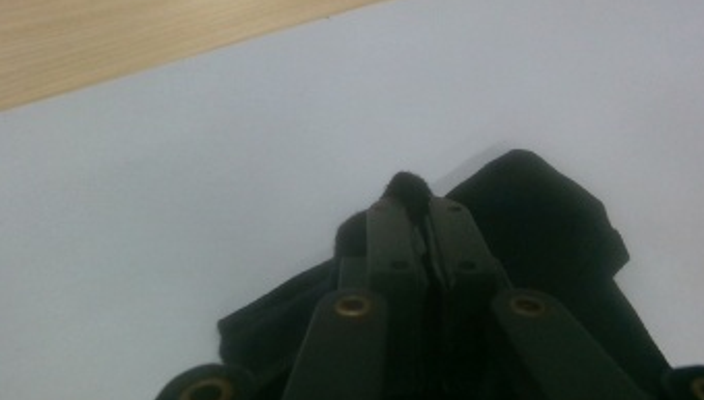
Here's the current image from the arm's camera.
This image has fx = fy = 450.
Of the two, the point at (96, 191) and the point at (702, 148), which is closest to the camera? the point at (96, 191)
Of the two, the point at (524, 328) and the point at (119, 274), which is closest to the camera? the point at (524, 328)
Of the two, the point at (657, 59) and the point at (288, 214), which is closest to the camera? the point at (288, 214)
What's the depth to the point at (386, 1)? 10.7 inches
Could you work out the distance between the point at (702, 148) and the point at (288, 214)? 10.8 inches
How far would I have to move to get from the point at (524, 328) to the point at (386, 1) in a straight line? 9.8 inches
